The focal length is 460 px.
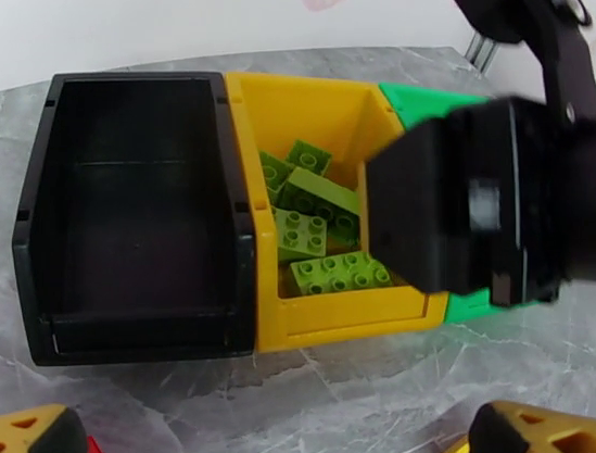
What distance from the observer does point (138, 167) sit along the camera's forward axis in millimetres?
328

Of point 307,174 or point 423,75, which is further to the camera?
point 423,75

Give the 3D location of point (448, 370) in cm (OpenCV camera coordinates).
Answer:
(10.2, 9.8, 28.5)

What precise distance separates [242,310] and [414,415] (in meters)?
0.131

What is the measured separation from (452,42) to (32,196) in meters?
0.611

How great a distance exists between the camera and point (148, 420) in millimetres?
222

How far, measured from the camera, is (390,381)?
27.2 centimetres

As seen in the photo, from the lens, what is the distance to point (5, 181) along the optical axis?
29.1cm

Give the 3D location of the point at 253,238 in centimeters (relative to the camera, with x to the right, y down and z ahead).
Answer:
(-2.2, 0.6, 22.0)

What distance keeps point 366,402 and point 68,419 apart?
208mm

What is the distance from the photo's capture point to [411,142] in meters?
0.147

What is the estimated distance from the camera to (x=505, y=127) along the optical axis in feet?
0.379

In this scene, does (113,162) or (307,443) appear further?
(113,162)

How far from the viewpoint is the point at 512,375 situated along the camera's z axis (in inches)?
11.54

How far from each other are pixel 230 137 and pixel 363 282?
122mm

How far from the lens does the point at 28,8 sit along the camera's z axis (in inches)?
12.17

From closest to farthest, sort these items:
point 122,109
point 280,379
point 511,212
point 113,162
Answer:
point 511,212 → point 280,379 → point 122,109 → point 113,162

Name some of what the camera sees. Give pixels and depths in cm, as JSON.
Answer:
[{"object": "bench", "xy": [315, 414], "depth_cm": 24.8}]
